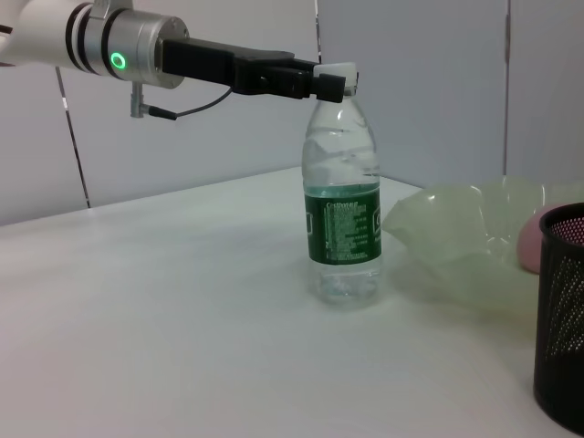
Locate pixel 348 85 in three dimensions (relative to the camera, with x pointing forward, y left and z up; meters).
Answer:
(0.408, -0.037, 0.100)

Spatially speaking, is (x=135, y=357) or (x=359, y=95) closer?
(x=135, y=357)

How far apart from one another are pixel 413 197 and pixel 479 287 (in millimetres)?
141

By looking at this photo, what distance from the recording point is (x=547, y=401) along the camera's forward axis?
11.81 inches

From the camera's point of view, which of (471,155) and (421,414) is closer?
(421,414)

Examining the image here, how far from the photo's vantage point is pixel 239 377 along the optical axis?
0.366 m

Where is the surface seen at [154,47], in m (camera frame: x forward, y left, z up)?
(0.420, 0.108, 0.130)

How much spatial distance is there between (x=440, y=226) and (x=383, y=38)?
1.114 feet

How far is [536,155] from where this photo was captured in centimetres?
57.0

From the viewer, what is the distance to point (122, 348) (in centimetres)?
41.6

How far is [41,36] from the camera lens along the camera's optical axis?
44.5 cm

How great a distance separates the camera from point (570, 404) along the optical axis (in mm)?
285

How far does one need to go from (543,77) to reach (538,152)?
0.075 m

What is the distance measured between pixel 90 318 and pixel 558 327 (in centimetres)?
35.9

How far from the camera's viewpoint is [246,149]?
90.2 centimetres

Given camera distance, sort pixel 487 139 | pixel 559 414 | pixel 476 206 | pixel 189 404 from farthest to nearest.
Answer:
pixel 487 139
pixel 476 206
pixel 189 404
pixel 559 414

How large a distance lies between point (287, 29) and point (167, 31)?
48.2cm

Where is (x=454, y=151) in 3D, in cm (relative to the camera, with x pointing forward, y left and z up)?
(67.5, -19.1, 8.5)

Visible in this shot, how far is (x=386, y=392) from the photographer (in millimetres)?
336

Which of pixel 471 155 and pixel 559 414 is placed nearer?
pixel 559 414

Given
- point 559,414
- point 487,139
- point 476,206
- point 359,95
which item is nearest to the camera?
point 559,414

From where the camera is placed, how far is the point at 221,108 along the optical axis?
86.6 cm

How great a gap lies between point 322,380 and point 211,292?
174 mm
